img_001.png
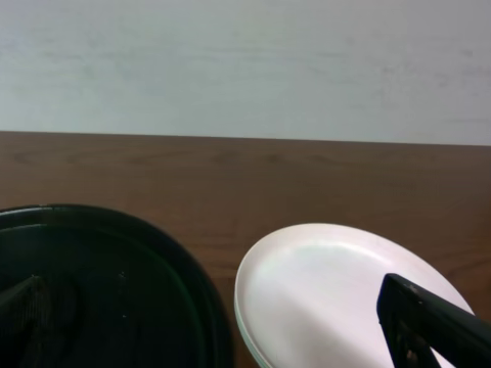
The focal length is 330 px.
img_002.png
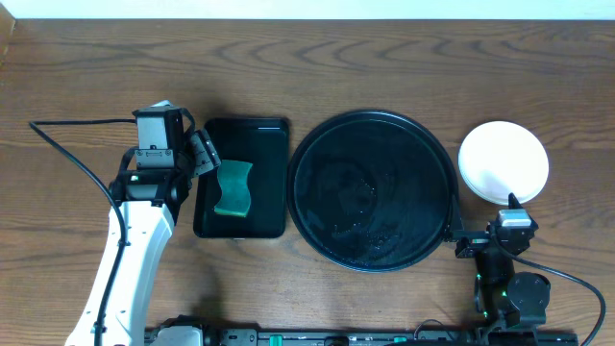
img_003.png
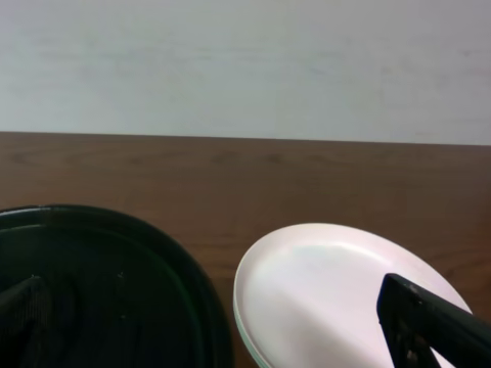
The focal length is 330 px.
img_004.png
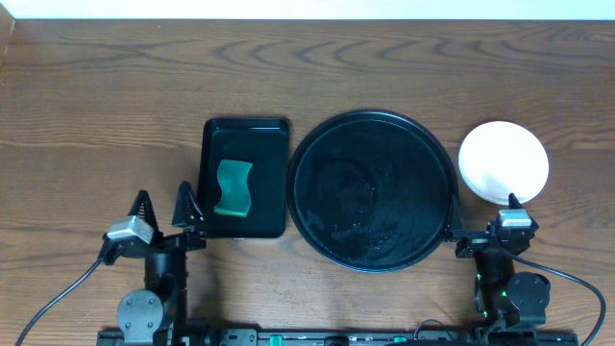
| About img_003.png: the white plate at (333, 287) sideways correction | 11.7 cm right |
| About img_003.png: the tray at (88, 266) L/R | left |
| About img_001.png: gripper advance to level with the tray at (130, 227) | 24.2 cm |
